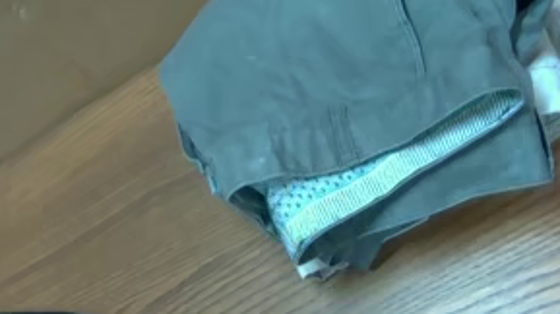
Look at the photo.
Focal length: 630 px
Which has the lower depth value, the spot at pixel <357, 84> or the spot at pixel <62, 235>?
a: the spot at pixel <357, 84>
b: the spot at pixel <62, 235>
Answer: a
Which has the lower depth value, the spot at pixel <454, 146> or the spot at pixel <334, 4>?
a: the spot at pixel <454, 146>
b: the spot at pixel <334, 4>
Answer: a
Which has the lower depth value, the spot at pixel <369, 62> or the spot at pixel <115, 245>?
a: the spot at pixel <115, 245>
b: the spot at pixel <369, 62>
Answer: b
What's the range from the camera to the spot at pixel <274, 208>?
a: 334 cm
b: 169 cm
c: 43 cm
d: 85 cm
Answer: c
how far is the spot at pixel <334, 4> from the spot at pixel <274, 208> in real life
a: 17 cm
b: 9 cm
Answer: a
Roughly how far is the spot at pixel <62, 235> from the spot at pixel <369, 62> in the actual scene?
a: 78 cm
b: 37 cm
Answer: b
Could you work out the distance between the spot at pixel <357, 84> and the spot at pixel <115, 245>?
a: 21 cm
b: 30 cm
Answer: b
